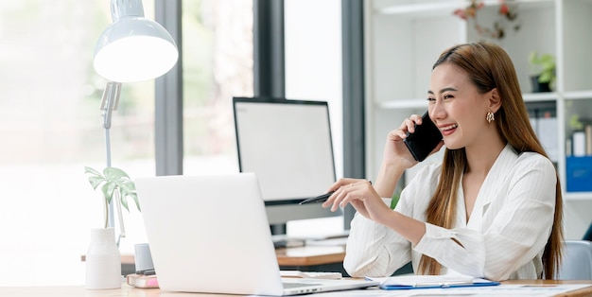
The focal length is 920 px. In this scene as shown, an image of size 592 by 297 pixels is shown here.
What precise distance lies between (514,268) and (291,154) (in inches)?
56.9

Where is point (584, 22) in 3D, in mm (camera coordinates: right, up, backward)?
(1413, 618, -4496)

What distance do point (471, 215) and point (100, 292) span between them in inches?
38.0

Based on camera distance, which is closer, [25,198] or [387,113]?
[25,198]

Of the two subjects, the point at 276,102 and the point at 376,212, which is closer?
the point at 376,212

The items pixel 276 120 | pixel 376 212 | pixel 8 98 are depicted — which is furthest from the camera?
pixel 276 120

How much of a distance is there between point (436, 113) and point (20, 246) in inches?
55.6

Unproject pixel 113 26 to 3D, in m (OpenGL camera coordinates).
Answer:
(-0.46, 0.31, -2.31)

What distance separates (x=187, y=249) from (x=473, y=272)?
674 mm

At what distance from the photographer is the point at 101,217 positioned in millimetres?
3211

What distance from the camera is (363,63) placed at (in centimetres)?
466

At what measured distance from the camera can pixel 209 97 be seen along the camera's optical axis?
377cm

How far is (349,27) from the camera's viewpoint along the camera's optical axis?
466cm

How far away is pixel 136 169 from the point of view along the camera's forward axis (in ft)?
11.1

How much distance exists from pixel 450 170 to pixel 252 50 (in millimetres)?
1767

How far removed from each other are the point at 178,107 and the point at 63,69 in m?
0.56

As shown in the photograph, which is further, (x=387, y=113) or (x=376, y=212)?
(x=387, y=113)

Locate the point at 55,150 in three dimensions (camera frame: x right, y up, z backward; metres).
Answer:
(-0.81, -0.01, -3.08)

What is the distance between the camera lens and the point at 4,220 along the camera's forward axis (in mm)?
2883

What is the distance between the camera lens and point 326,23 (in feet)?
15.0

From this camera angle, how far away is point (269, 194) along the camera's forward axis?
3.36m

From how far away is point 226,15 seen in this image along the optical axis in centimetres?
389

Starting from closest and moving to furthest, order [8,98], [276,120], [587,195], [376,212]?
[376,212]
[8,98]
[276,120]
[587,195]
